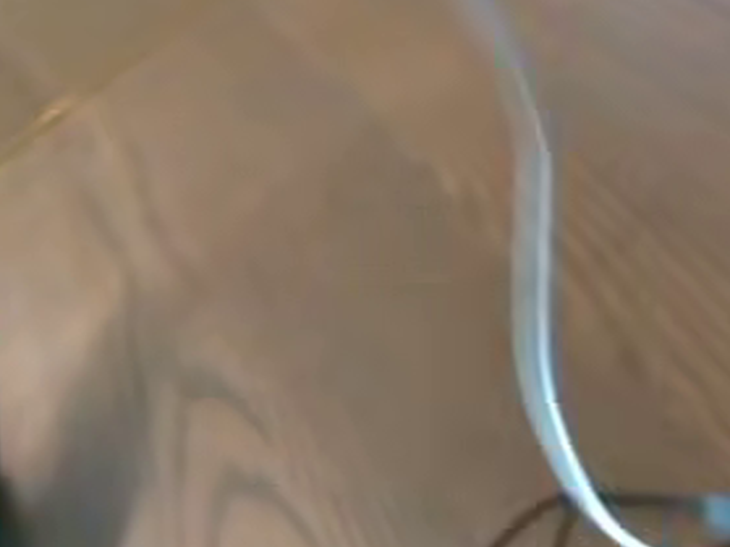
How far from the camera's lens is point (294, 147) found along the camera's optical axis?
691 mm

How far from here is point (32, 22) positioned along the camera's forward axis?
874mm

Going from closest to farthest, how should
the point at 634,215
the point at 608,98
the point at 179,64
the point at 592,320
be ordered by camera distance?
the point at 592,320 → the point at 634,215 → the point at 608,98 → the point at 179,64

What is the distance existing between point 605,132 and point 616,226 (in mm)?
81

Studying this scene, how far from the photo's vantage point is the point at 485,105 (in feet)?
2.019

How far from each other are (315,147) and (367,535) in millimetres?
336

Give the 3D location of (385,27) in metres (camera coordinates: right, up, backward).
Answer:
(0.017, 0.212, -0.740)

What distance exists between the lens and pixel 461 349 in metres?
0.491

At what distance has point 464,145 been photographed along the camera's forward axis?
1.966 feet

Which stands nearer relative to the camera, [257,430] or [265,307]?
[257,430]

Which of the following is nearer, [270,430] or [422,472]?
[422,472]

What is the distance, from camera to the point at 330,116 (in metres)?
0.694

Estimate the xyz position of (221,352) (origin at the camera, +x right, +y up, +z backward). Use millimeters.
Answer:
(-100, -54, -581)

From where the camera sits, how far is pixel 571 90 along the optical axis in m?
0.583

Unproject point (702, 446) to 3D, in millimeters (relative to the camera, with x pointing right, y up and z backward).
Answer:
(154, -79, -396)

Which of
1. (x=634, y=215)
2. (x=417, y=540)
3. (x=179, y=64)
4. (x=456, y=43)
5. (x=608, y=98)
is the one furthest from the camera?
(x=179, y=64)

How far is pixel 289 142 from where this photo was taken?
699 mm

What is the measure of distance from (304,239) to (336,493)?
208 mm

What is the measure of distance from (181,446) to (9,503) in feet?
0.485

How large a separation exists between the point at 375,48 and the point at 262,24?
0.175 m

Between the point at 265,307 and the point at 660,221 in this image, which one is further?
the point at 265,307

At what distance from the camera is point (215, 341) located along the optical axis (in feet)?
1.935

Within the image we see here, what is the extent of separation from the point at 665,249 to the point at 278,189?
306 mm
